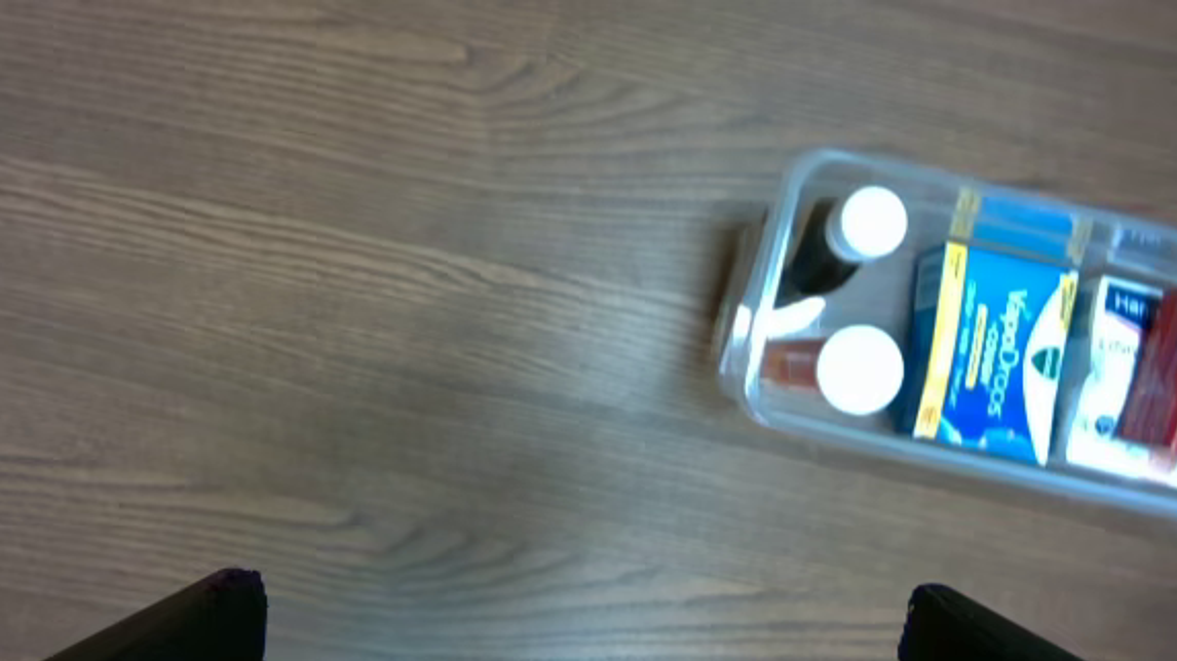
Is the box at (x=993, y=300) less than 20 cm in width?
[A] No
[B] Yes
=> B
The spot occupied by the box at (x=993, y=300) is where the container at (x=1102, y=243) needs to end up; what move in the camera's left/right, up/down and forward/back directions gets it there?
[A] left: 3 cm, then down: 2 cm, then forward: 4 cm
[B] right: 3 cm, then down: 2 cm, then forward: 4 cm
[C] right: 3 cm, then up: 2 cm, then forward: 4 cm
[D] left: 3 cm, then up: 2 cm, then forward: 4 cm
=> A
